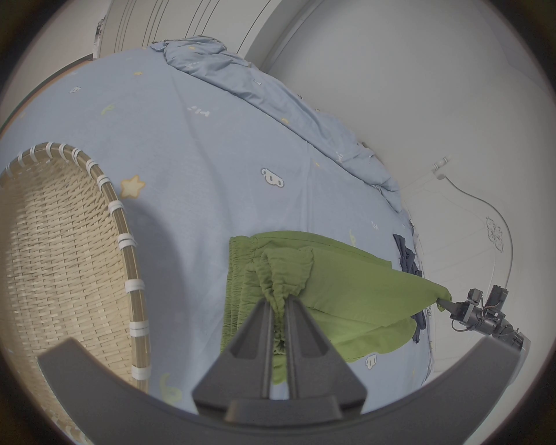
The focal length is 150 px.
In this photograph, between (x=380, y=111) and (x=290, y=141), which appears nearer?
(x=290, y=141)

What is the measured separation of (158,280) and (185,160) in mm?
172

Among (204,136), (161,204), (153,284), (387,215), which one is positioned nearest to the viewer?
(153,284)

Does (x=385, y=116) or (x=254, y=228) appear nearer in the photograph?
(x=254, y=228)

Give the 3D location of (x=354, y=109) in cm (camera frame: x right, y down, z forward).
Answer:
(69.9, -104.5, 107.8)

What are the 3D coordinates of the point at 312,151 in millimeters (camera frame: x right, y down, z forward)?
(112, -232, 450)

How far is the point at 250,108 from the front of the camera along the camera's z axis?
374mm

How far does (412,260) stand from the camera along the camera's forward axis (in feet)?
1.629

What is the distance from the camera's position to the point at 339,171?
496 mm

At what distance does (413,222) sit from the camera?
891 mm

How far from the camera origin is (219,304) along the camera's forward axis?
146 mm

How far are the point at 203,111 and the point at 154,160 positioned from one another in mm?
182

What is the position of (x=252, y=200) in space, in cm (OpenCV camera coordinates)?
(-4.0, -3.5, 23.4)

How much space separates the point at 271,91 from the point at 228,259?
56.8cm

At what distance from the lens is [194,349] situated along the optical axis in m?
0.111

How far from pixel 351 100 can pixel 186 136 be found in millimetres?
1487

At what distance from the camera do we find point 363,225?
16.54 inches

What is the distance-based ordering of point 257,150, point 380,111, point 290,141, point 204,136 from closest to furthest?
point 204,136
point 257,150
point 290,141
point 380,111

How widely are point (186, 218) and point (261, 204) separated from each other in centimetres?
11.6

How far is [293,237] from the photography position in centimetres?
21.5

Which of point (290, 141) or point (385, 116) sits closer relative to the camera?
point (290, 141)

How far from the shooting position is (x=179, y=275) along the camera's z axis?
0.137 m

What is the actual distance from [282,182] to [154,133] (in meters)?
0.252
